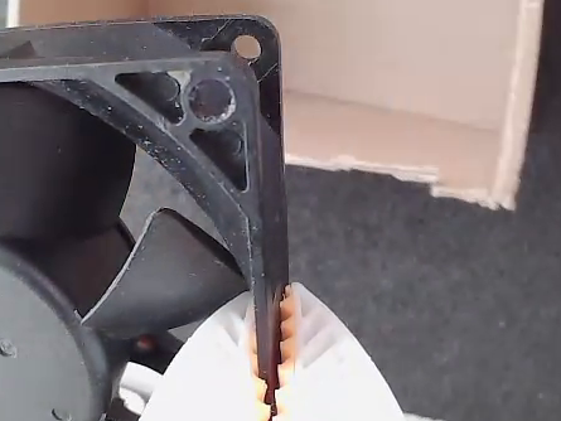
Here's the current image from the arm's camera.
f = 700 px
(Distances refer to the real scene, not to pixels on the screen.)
Now find how far the spot at pixel [399, 206] is from the spot at pixel [560, 100].
Answer:
about 3 inches
Say how far the spot at pixel [1, 271] is from the spot at pixel [479, 280].
Answer:
about 8 inches
Compute the depth of the spot at pixel [485, 256] in camera coordinates.
Answer:
about 11 inches
Work out how far the spot at pixel [479, 280] is from the camera's viewpoint.
Answer:
about 11 inches
The spot at pixel [560, 100] is how far from the camera?
Answer:
about 10 inches
What's the spatial distance between the spot at pixel [415, 185] and the spot at pixel [306, 44]?
Answer:
about 3 inches
i need the depth for the spot at pixel [399, 206]
Answer:
about 11 inches
Between the spot at pixel [1, 271] and the spot at pixel [415, 185], how much farther out is the latter?
Answer:
about 6 inches
